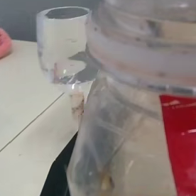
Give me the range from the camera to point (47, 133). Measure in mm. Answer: 421 mm
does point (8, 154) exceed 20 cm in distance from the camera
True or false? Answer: true
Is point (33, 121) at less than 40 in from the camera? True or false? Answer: true
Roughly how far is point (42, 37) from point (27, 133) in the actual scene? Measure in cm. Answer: 18.5 cm
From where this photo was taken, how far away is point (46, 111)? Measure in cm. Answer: 47.3 cm
